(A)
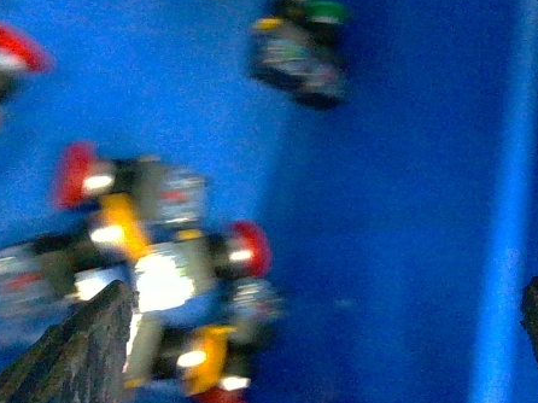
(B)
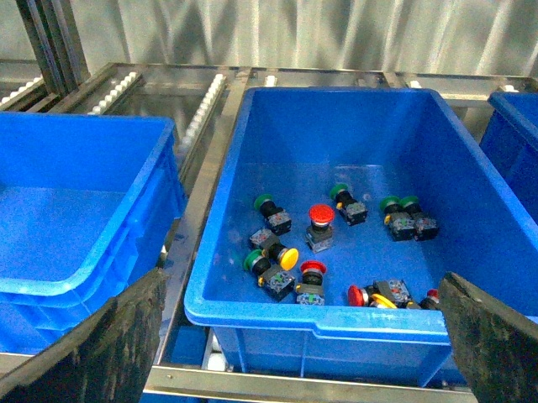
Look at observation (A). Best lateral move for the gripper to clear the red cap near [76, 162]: right.
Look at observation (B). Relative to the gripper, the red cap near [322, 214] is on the right.
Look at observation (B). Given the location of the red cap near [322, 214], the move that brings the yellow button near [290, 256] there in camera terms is 5 cm to the right, 6 cm up and 0 cm forward.
